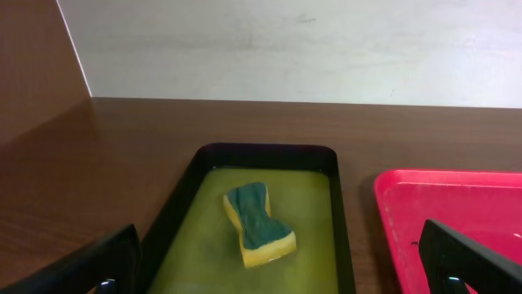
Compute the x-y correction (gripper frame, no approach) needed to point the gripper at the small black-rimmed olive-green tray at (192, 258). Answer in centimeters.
Go 8.9 cm left and 16.0 cm down.
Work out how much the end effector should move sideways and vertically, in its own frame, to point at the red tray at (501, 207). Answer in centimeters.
Move 26.2 cm right and 15.2 cm down.
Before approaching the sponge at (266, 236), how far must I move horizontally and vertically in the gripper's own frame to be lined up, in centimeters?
Move 1.4 cm left and 13.5 cm down.
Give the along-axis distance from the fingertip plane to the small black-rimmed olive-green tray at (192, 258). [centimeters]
Looks like 12.8 cm.
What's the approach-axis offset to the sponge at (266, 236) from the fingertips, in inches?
About 5.2 in, forward only.
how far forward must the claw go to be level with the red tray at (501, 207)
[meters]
About 0.195 m along the axis.
